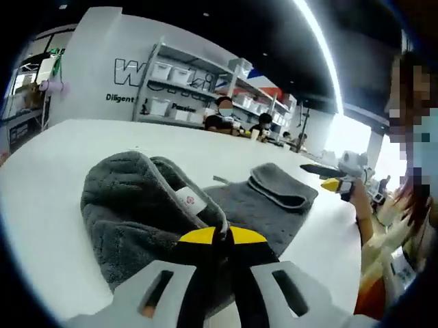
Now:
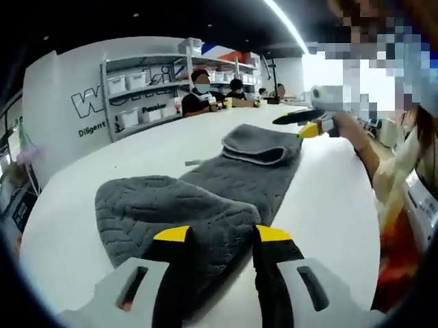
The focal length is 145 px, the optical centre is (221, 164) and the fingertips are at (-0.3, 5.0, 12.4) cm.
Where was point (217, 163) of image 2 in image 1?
[243, 190]
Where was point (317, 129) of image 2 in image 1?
[337, 186]
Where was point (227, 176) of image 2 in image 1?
[249, 205]
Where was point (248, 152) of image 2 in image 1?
[272, 191]
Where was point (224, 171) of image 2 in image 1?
[247, 199]
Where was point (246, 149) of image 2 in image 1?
[269, 186]
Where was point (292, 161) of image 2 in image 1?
[305, 211]
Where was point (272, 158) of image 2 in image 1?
[291, 203]
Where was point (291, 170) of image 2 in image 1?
[303, 219]
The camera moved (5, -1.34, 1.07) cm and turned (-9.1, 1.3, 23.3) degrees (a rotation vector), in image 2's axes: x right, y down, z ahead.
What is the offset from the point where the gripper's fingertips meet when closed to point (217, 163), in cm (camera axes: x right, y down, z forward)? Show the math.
Match in image 1: (243, 190)
Lens distortion: small
Without the rotation = (243, 190) rotated by (9.1, -1.3, -23.3) degrees = (243, 157)
Parallax in x = 243 - 217 = 26 px
Pixels from centre = 243 - 221 = 22 px
Depth = (focal length * move right - pixels from centre * move ahead) / parallax = (145 * 5 - 22 * 1.07) / 26 = (725 - 23.54) / 26 = 701.46 / 26 = 27.0 cm
Right of the camera ~ -0.6 cm
Down from the camera ~ -0.1 cm
From the fingertips = (right, down, depth) - fingertips = (-0.6, -0.1, 27.0) - (-0.3, 5.0, 12.4) = (-0.3, -5.1, 14.6) cm
Is that point where the fingertips would close? no
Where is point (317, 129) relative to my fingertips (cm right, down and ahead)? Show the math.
Match in image 1: (337, 186)
Lens distortion: too large to triangulate
Depth by eye ~ 22.8 cm
Right of the camera ~ 18.3 cm
Down from the camera ~ -6.6 cm
From the fingertips = (right, down, depth) - fingertips = (18.3, -6.6, 22.8) - (-0.3, 5.0, 12.4) = (18.6, -11.6, 10.4) cm
Is that point where the fingertips would close? no
